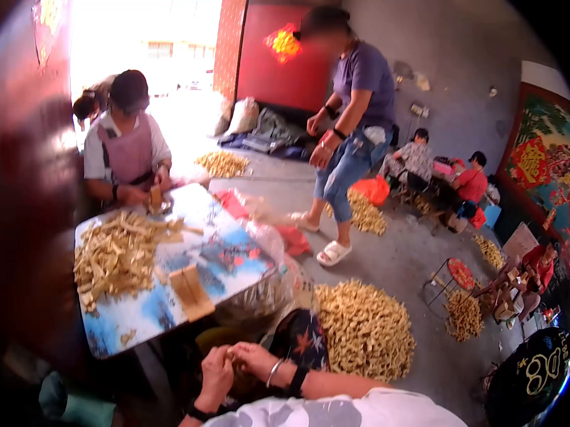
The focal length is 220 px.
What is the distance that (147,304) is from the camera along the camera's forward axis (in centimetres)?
43.5

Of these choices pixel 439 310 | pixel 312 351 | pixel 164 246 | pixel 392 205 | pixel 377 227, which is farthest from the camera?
pixel 392 205

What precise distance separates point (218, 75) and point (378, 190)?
241.3 centimetres

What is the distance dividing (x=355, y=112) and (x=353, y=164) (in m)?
0.27

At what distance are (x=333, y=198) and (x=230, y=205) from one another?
57.0 cm

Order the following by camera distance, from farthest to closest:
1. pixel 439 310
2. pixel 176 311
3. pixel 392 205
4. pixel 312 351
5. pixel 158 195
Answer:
pixel 392 205, pixel 439 310, pixel 158 195, pixel 312 351, pixel 176 311

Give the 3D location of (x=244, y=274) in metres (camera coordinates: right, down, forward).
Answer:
(-0.111, 0.169, 0.587)

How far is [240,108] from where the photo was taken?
2439 millimetres

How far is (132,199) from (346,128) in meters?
0.91

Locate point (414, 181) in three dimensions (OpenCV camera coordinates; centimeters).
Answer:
(120.6, -32.3, 177.7)

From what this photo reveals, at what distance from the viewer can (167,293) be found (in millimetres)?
479

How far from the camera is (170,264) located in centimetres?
55.6

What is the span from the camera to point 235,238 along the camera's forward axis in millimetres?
697

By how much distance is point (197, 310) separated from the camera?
1.497 feet

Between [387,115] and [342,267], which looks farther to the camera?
[342,267]

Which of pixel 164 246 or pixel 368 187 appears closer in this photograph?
pixel 164 246

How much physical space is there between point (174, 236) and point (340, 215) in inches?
31.30

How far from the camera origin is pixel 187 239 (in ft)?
2.12

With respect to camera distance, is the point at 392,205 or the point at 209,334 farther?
the point at 392,205

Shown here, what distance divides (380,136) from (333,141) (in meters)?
0.24

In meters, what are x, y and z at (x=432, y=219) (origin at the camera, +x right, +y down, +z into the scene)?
(1.450, 0.026, 1.807)

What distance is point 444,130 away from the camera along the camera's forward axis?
7.931 ft

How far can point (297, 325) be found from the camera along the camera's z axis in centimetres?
59.3
